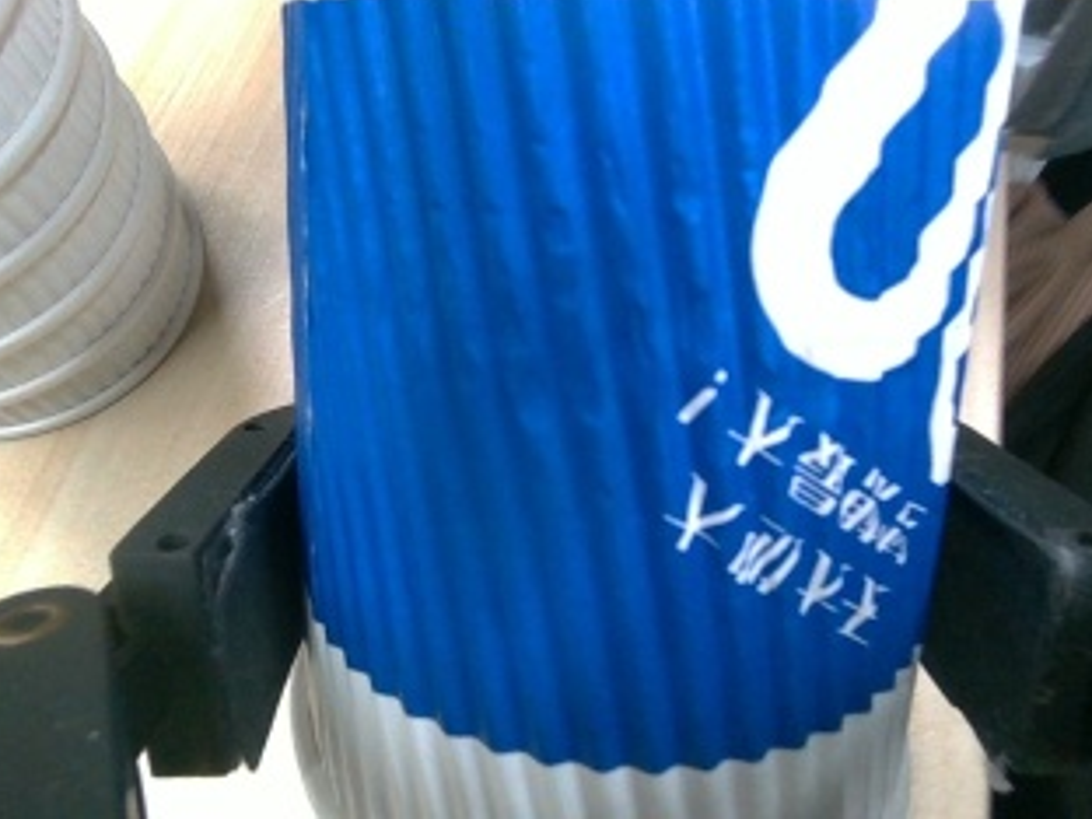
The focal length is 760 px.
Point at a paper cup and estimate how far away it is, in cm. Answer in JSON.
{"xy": [645, 180], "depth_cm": 4.8}
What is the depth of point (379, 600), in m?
0.06
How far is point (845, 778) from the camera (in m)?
0.06
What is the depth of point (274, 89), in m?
0.19
